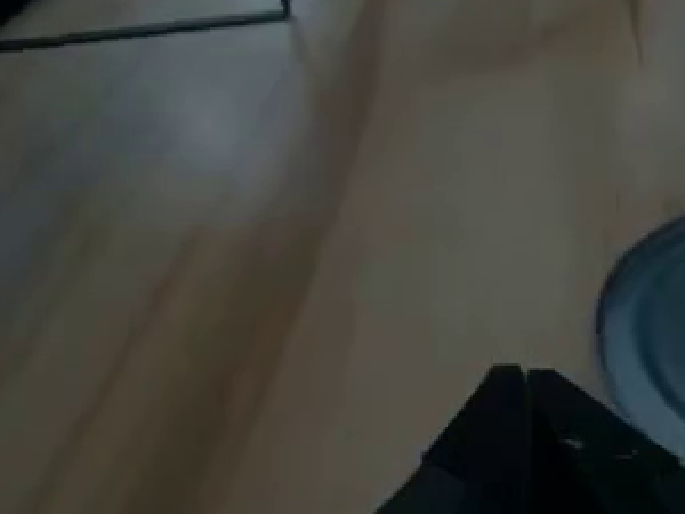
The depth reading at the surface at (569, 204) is 23.1cm.
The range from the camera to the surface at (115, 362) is 22.6cm.
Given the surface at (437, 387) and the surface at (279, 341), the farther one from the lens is the surface at (279, 341).
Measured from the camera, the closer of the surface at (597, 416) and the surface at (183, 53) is the surface at (597, 416).
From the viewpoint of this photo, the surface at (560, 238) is 21.9cm away.
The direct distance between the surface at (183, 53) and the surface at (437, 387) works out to 27.7cm.
